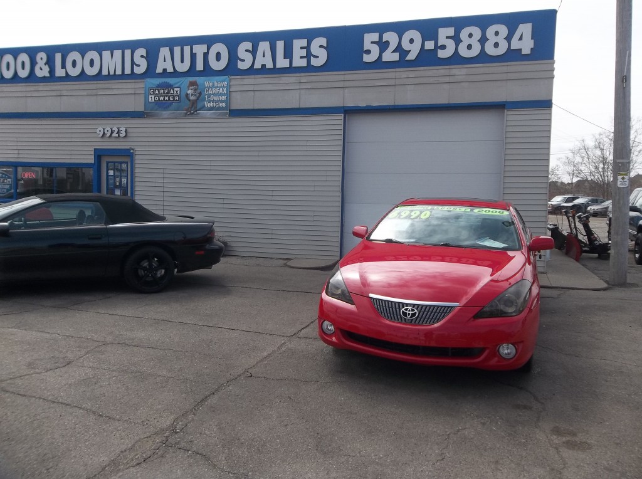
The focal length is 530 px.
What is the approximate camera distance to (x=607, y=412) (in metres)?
3.85

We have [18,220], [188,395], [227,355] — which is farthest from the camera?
[18,220]

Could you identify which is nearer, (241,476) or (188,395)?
(241,476)

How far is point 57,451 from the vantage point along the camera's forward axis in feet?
10.3

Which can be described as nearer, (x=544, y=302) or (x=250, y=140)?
(x=544, y=302)

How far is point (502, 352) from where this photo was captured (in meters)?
3.98

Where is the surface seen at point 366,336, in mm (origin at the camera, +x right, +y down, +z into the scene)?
(362, 777, 4234)

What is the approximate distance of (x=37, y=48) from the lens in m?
13.8

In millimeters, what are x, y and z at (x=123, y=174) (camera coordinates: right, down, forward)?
(-4970, -1636, 13391)

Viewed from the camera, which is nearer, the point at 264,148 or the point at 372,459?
the point at 372,459

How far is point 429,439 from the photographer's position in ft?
11.0

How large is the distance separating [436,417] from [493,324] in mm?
825

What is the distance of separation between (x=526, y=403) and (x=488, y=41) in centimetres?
874

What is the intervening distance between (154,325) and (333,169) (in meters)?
6.65

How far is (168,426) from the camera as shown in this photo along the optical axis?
3.49 m

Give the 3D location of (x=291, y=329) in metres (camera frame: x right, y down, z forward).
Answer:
(-0.33, 1.01, 5.96)

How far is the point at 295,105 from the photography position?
12.0m

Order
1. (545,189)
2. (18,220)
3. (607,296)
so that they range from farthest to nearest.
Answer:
(545,189), (607,296), (18,220)

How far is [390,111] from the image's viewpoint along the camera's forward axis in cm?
1152

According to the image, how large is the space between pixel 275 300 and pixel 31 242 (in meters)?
3.30

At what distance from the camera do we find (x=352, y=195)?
11.9m

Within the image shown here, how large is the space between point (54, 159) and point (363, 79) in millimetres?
8259

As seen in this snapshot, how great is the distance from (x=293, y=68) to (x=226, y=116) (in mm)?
1919
